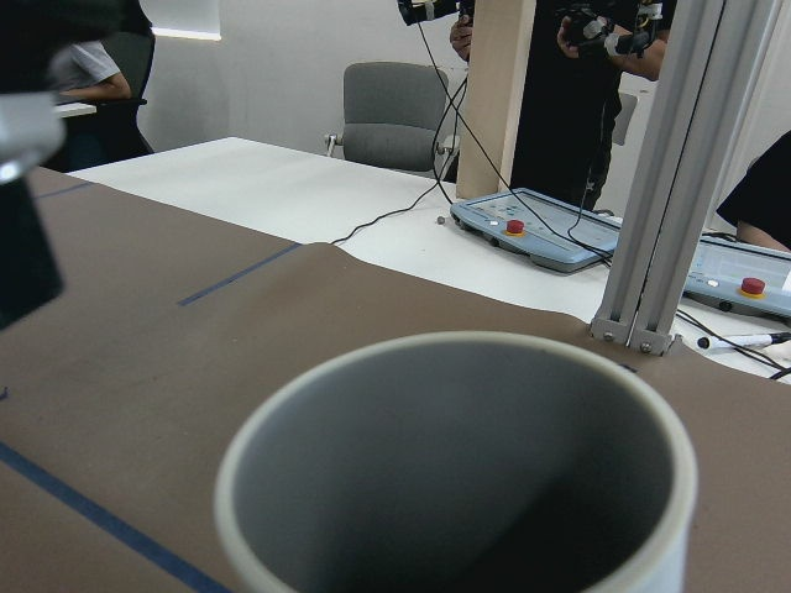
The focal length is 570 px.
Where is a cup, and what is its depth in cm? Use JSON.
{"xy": [451, 460], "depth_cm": 12.6}
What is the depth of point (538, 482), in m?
0.121
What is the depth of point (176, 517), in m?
0.344
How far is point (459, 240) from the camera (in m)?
1.026
